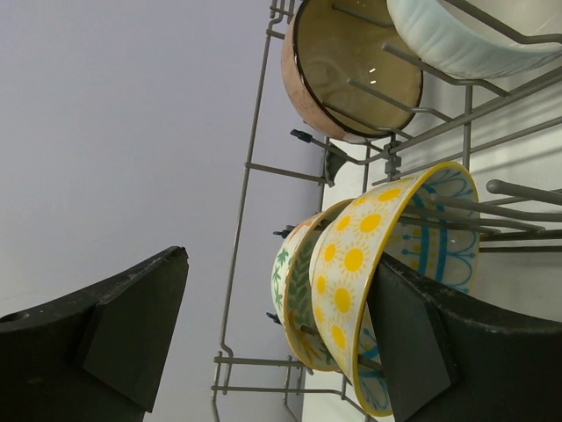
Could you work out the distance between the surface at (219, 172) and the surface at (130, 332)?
About 47.8 centimetres.
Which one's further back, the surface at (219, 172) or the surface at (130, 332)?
The surface at (219, 172).
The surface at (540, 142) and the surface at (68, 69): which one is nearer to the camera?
The surface at (540, 142).
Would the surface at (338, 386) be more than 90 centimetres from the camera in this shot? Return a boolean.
False
